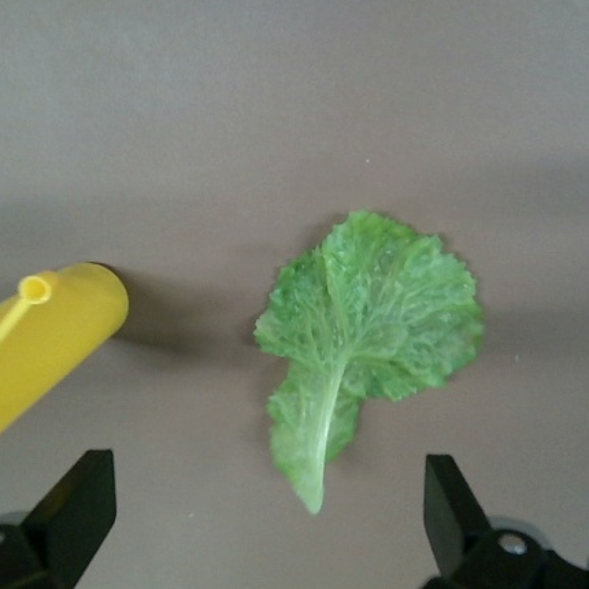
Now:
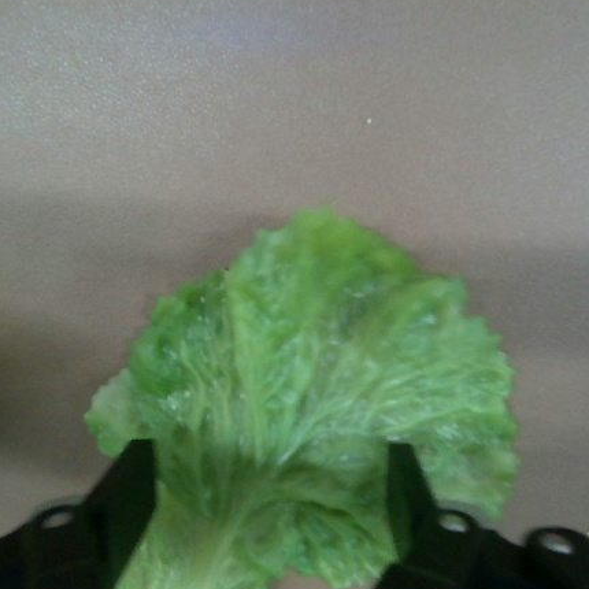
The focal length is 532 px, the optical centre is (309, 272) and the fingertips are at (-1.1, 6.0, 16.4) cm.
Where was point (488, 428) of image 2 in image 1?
[466, 312]
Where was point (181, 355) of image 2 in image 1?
[296, 298]
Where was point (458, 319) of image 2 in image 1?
[439, 256]
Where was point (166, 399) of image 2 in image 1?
[290, 321]
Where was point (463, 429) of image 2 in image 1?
[453, 315]
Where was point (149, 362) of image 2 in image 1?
[280, 304]
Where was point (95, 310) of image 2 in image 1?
[243, 278]
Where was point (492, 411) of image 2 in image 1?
[467, 303]
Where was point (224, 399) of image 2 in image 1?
[322, 316]
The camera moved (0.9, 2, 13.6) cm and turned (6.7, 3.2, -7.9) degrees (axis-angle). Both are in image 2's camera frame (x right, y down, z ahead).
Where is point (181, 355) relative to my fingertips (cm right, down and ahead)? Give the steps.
In image 1: (296, 298)
Lens distortion: small
With the camera's turn undone = (296, 298) rotated by (-6.7, -3.2, 7.9) degrees = (258, 357)
Disparity in x = 258 − 181 = 77 px
Pixels from centre = 258 − 309 = -51 px
Depth = (focal length × move right − pixels from centre × move ahead) / disparity = (532 × 0.9 − (-51) × 13.6) / 77 = (478.8 − (-693.6)) / 77 = 1172.4 / 77 = 15.2 cm
Right of the camera = (x − centre x) × depth / focal length = (181 − 309) × 15.2 / 532 = -3.7 cm
Down from the camera = (y − centre y) × depth / focal length = (355 − 272) × 15.2 / 532 = 2.4 cm
From the fingertips = (right, down, depth) − fingertips = (-3.7, 2.4, 15.2) − (-1.1, 6.0, 16.4) = (-2.6, -3.6, -1.2) cm
If I closed now, would that point be between the fingertips? no
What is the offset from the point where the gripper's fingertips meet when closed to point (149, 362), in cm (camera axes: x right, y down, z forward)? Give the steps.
In image 1: (280, 304)
Lens distortion: small
With the camera's turn undone = (280, 304) rotated by (-6.7, -3.2, 7.9) degrees = (241, 361)
Disparity in x = 241 − 149 = 92 px
Pixels from centre = 241 − 309 = -68 px
Depth = (focal length × move right − pixels from centre × move ahead) / disparity = (532 × 0.9 − (-68) × 13.6) / 92 = (478.8 − (-924.8)) / 92 = 1403.6 / 92 = 15.3 cm
Right of the camera = (x − centre x) × depth / focal length = (149 − 309) × 15.3 / 532 = -4.6 cm
Down from the camera = (y − centre y) × depth / focal length = (362 − 272) × 15.3 / 532 = 2.6 cm
From the fingertips = (right, down, depth) − fingertips = (-4.6, 2.6, 15.3) − (-1.1, 6.0, 16.4) = (-3.5, -3.4, -1.1) cm
If I closed now, would that point be between the fingertips? no
